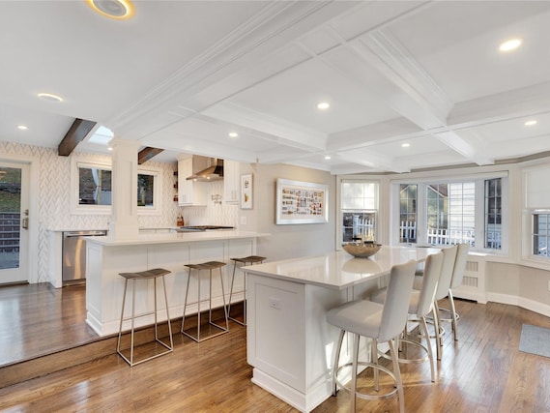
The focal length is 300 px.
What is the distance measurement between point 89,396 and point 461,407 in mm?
2670

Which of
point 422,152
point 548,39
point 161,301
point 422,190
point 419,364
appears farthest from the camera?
point 422,190

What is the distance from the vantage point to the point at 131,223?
3350 mm

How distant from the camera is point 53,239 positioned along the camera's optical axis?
482 centimetres

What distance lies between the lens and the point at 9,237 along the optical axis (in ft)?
15.9

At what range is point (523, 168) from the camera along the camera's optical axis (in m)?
4.23

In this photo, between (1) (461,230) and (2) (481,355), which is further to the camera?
(1) (461,230)

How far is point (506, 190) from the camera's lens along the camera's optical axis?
4506 millimetres

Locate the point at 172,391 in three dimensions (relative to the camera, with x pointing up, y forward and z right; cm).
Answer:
(-140, 225, -77)

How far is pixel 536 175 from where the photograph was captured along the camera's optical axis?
4.11m

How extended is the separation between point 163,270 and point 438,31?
2.95 meters

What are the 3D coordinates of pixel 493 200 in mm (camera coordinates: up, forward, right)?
(93, 4722, 3484)

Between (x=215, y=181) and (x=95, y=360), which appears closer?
(x=95, y=360)

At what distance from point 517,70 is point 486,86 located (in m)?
0.25

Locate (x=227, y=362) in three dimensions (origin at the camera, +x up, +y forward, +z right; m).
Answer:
(-1.41, 2.70, -0.43)

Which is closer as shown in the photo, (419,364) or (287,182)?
(419,364)

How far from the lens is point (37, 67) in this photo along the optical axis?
1889mm

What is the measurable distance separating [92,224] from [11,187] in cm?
131

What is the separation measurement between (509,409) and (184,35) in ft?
10.3

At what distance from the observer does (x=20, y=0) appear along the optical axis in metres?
1.32

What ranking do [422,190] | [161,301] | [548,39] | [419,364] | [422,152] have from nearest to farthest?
[548,39]
[419,364]
[161,301]
[422,152]
[422,190]

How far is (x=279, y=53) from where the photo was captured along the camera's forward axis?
1558 millimetres

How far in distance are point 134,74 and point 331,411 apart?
264cm
